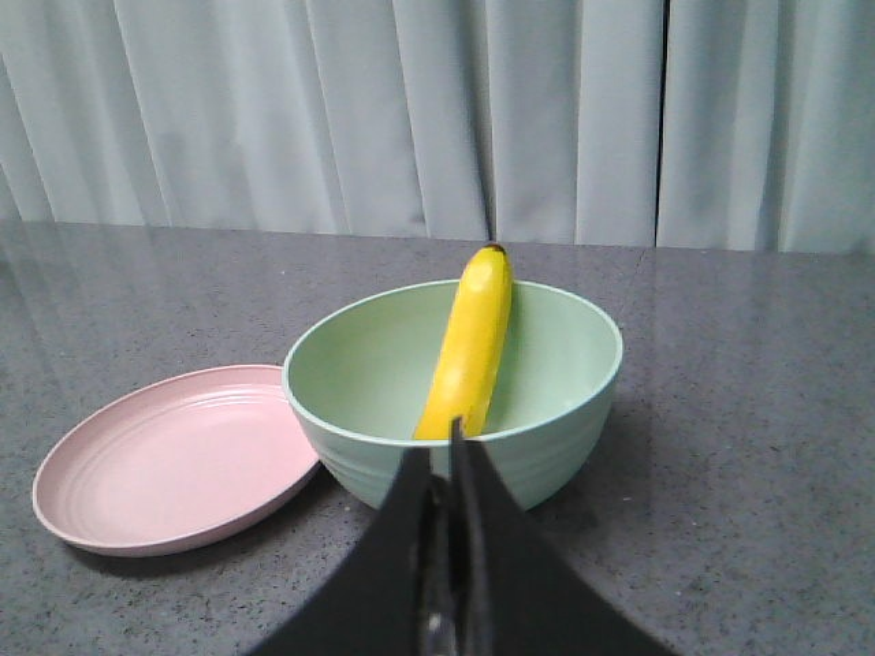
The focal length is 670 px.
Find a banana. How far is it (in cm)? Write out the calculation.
Pixel: (466, 372)
Edge pixels: (444, 337), (500, 354)
Size in the image = sqrt((500 - 444)^2 + (354 - 337)^2) = 59 px
Real size ≈ 3.8 cm
Depth = focal length * real size / size in the image = 670 * 3.8 / 59 = 43.2 cm
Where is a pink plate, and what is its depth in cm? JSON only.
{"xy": [186, 461], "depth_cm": 47.9}
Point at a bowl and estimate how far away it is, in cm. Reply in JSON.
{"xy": [357, 372], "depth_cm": 46.4}
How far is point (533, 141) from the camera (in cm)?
78.1
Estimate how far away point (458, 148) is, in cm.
81.0
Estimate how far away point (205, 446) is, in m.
0.49
